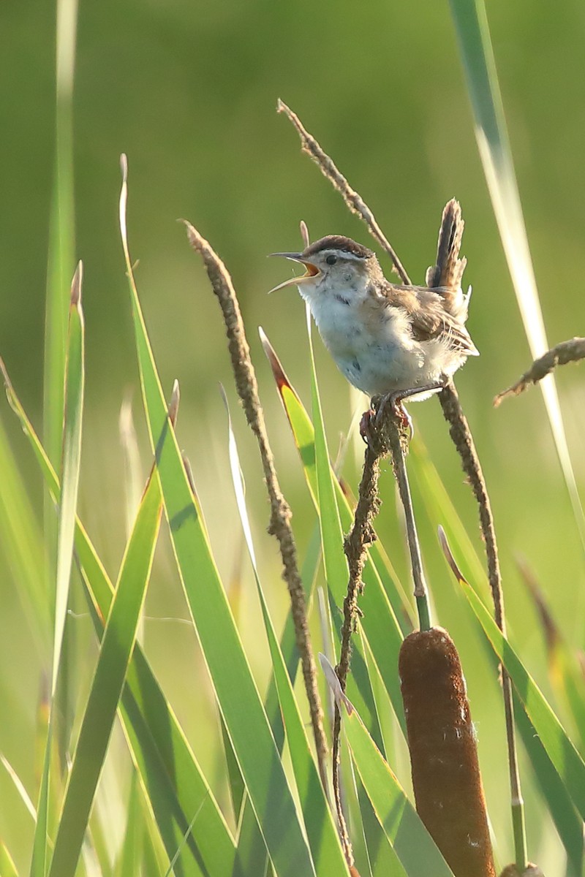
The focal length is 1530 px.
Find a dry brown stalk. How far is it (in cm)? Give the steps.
Location: (273, 481)
Opposite edges: (185, 223), (325, 793)
Apparent size = sqrt((325 - 185)^2 + (793 - 223)^2) = 587 px
True size: about 18.8 cm
Depth = focal length * true size / apparent size = 1530 * 18.8 / 587 = 49.0 cm
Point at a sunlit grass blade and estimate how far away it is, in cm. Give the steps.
Location: (69, 462)
Opposite edges: (54, 690), (79, 266)
Apparent size = sqrt((79 - 54)^2 + (690 - 266)^2) = 425 px
True size: about 13.8 cm
Depth = focal length * true size / apparent size = 1530 * 13.8 / 425 = 49.7 cm
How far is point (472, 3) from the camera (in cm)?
49.2
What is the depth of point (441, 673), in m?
0.467
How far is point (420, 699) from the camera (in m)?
0.469
